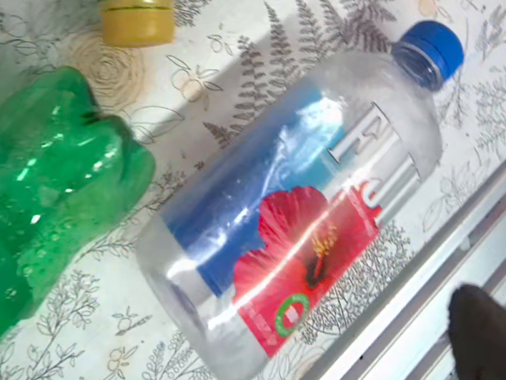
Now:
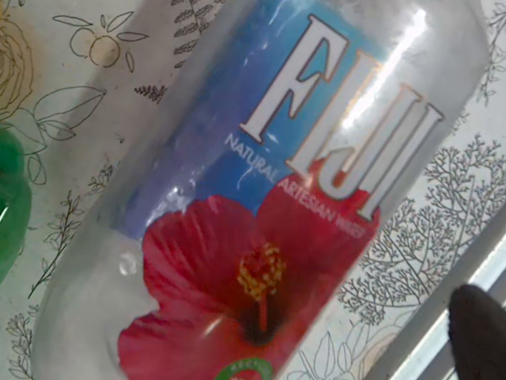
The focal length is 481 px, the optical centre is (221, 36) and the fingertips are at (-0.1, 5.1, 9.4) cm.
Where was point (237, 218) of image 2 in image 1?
[319, 202]
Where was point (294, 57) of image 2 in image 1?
[363, 121]
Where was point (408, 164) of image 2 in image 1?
[399, 200]
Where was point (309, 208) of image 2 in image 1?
[355, 207]
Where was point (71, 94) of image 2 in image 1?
[161, 112]
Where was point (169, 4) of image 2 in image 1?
[241, 74]
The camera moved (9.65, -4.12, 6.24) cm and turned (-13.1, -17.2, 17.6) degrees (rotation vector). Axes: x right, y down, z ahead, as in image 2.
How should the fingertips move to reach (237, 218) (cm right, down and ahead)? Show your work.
Same point in image 1: (319, 202)
Lens distortion: small
With the camera's turn undone = (319, 202) rotated by (13.1, 17.2, -17.6) degrees = (509, 37)
Disparity in x = 509 − 237 = 272 px
Pixels from centre = 509 − 221 = 288 px
Depth = (focal length × move right − pixels from centre × move ahead) ÷ disparity = (481 × 9.65 − 288 × 6.24) ÷ 272 = (4641.65 − 1797.12) ÷ 272 = 2844.53 ÷ 272 = 10.5 cm
Right of the camera ≈ 0.4 cm
Down from the camera ≈ 3.7 cm
From the fingertips = (right, down, depth) − fingertips = (0.4, 3.7, 10.5) − (-0.1, 5.1, 9.4) = (0.5, -1.4, 1.1) cm
Is that point where the fingertips would close? no
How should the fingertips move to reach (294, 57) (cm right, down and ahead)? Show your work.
Same point in image 1: (363, 121)
Lens distortion: small
With the camera's turn undone = (363, 121) rotated by (13.1, 17.2, -17.6) degrees = (544, -63)
Disparity in x = 544 − 294 = 250 px
Pixels from centre = 544 − 221 = 323 px
Depth = (focal length × move right − pixels from centre × move ahead) ÷ disparity = (481 × 9.65 − 323 × 6.24) ÷ 250 = (4641.65 − 2015.52) ÷ 250 = 2626.13 ÷ 250 = 10.5 cm
Right of the camera = (x − centre x) × depth ÷ focal length = (294 − 221) × 10.5 ÷ 481 = 1.6 cm
Down from the camera = (y − centre y) × depth ÷ focal length = (57 − 36) × 10.5 ÷ 481 = 0.5 cm
From the fingertips = (right, down, depth) − fingertips = (1.6, 0.5, 10.5) − (-0.1, 5.1, 9.4) = (1.7, -4.6, 1.1) cm
Is that point where the fingertips would close? no
